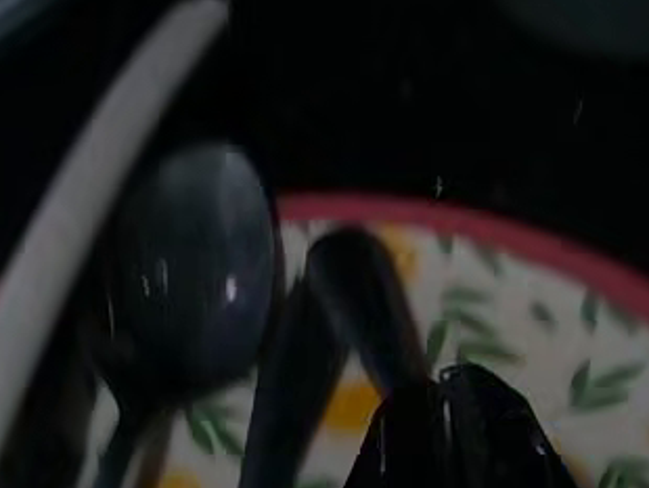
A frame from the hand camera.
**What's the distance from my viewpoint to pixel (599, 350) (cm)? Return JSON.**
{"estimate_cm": 17}

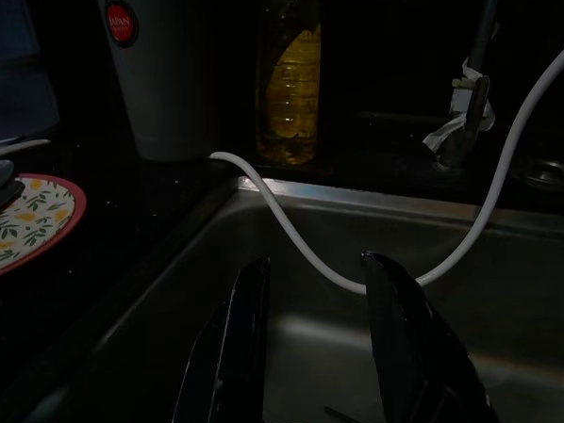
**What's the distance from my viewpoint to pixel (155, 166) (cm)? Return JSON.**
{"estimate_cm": 46}

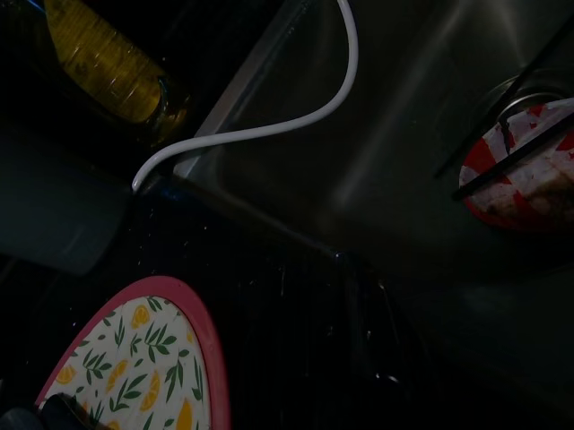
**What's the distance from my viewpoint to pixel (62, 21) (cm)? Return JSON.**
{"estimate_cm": 31}

